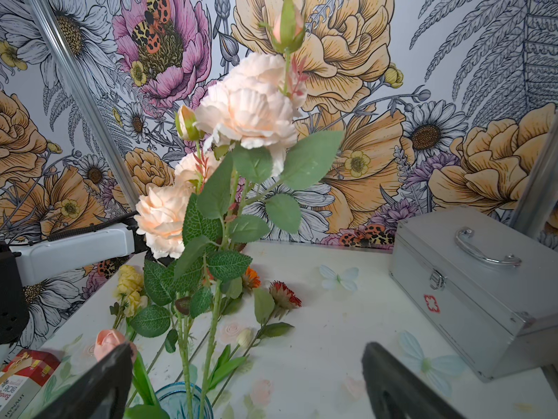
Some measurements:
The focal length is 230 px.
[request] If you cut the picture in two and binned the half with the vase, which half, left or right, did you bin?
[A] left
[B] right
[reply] A
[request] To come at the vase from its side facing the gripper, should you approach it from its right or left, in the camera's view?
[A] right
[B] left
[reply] A
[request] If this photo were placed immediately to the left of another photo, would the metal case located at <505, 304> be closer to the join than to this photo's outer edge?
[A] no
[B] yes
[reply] B
